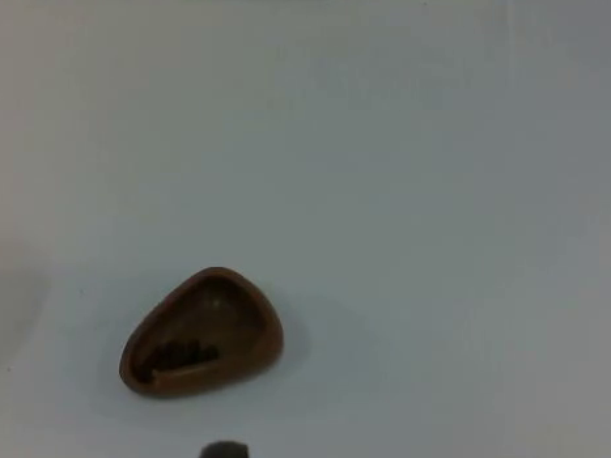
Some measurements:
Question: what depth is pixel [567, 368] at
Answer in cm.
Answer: 45.2 cm.

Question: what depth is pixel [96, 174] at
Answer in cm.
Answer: 58.0 cm.

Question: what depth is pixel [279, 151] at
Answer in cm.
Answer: 59.0 cm.

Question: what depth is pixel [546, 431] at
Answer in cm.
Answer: 42.5 cm.

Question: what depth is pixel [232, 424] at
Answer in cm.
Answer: 43.4 cm.

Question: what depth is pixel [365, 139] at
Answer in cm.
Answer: 59.6 cm.

